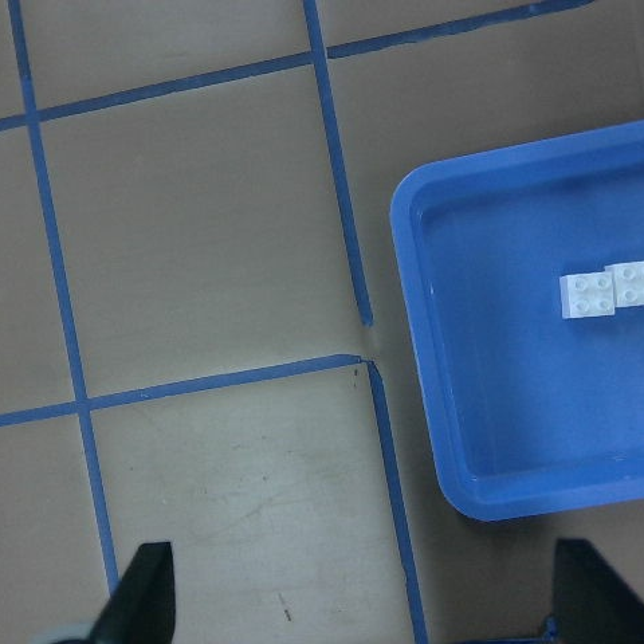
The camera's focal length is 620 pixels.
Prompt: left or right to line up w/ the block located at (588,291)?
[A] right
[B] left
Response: A

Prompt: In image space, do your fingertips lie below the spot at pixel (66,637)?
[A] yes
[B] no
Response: B

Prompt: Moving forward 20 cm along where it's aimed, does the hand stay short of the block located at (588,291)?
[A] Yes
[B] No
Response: A

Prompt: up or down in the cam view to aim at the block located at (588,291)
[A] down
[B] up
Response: B

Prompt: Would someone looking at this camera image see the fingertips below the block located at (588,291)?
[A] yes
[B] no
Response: A

